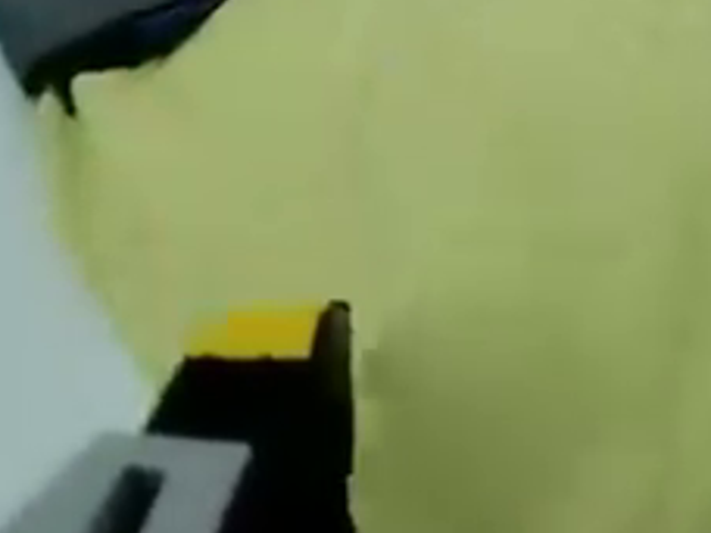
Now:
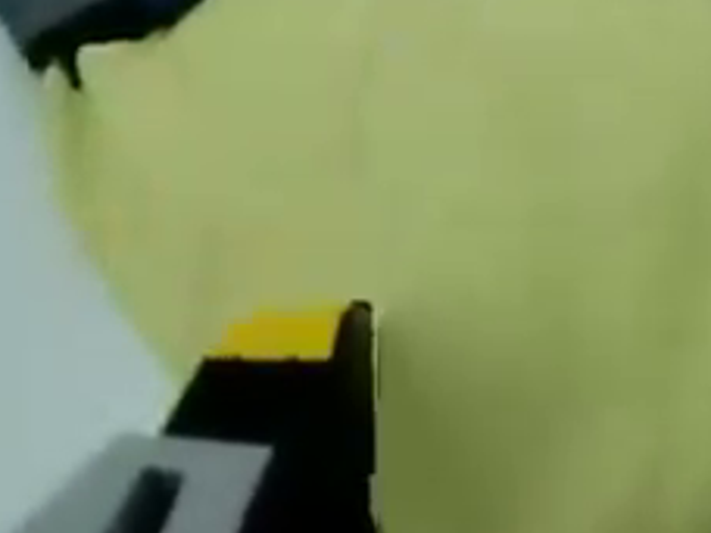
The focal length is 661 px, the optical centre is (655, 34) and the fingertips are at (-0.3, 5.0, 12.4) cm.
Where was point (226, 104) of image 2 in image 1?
[223, 135]
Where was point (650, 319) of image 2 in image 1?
[649, 342]
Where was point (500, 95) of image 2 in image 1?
[498, 127]
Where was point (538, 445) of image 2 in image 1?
[535, 463]
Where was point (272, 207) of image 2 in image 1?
[270, 236]
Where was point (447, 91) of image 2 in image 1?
[445, 124]
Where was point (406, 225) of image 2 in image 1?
[403, 252]
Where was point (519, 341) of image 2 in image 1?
[516, 363]
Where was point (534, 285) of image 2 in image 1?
[532, 310]
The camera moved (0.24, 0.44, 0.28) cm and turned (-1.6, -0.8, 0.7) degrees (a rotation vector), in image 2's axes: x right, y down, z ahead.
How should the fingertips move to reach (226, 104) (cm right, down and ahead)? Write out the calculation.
Match in image 1: (223, 135)
Lens distortion: large, but it has little effect on this depth
With the camera's turn undone = (223, 135) rotated by (1.6, 0.8, -0.7) degrees = (239, 121)
Shift in y = 121 − 104 = 17 px
Pixels from centre = 121 − 34 = 87 px
Depth = (focal length × move down − pixels from centre × move ahead) / shift = (661 × 0.44 − 87 × 0.28) / 17 = (290.84 − 24.36) / 17 = 266.48 / 17 = 15.7 cm
Right of the camera ≈ -12.1 cm
Down from the camera ≈ 2.0 cm
Offset = (right, down, depth) − fingertips = (-12.1, 2.0, 15.7) − (-0.3, 5.0, 12.4) = (-11.8, -3.0, 3.3) cm
Between the fingers? no
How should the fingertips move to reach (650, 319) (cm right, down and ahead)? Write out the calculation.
Match in image 1: (649, 342)
Lens distortion: large, but it has little effect on this depth
With the camera's turn undone = (649, 342) rotated by (1.6, 0.8, -0.7) degrees = (662, 320)
Shift in x = 662 − 650 = 12 px
Pixels from centre = 662 − 655 = 7 px
Depth = (focal length × move right − pixels from centre × move ahead) / shift = (661 × 0.24 − 7 × 0.28) / 12 = (158.64 − 1.96) / 12 = 156.68 / 12 = 13.1 cm
Right of the camera ≈ -0.1 cm
Down from the camera ≈ 6.1 cm
Offset = (right, down, depth) − fingertips = (-0.1, 6.1, 13.1) − (-0.3, 5.0, 12.4) = (0.2, 1.1, 0.7) cm
Between the fingers? maybe
